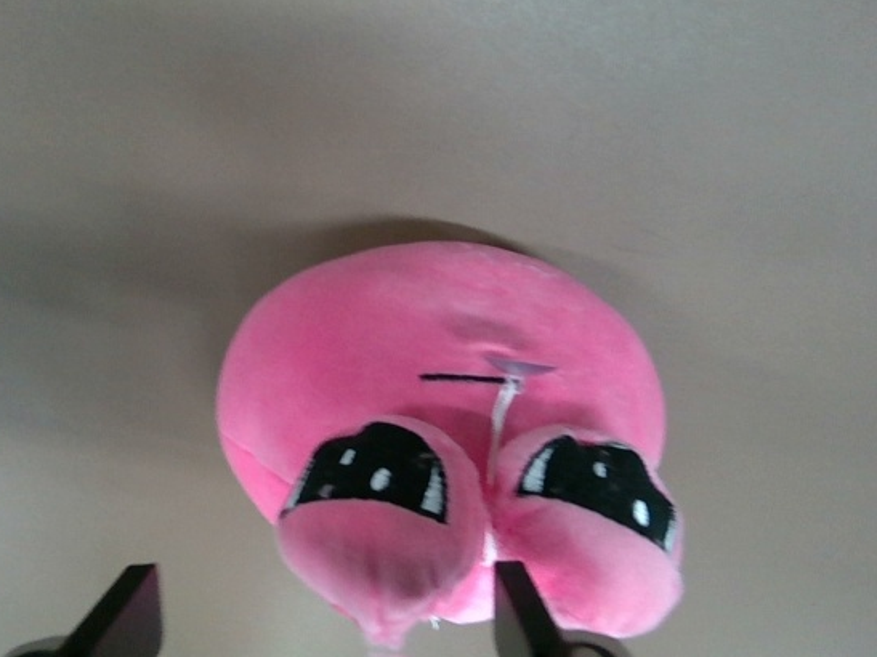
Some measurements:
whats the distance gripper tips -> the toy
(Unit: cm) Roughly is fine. around 6 centimeters
